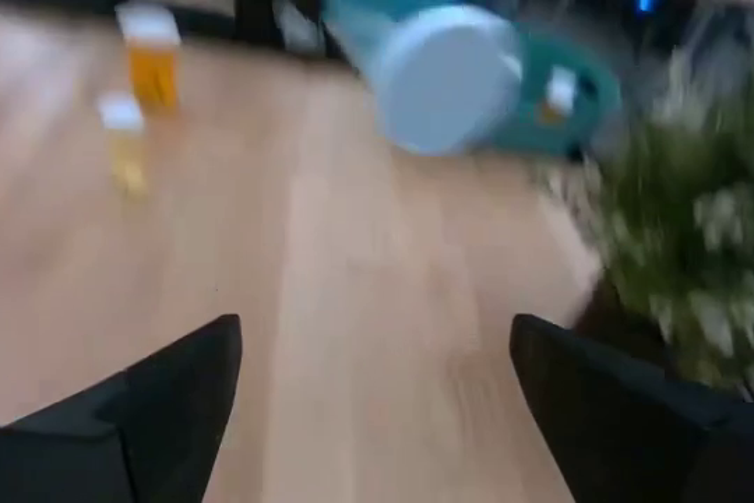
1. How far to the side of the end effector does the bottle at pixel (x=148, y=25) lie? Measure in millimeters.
167 mm left
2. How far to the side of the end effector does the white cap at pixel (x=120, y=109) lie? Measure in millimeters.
152 mm left
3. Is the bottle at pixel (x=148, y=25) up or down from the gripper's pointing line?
up
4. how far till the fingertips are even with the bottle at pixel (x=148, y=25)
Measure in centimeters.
33.1 cm
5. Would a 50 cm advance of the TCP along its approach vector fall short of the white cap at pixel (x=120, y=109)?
no
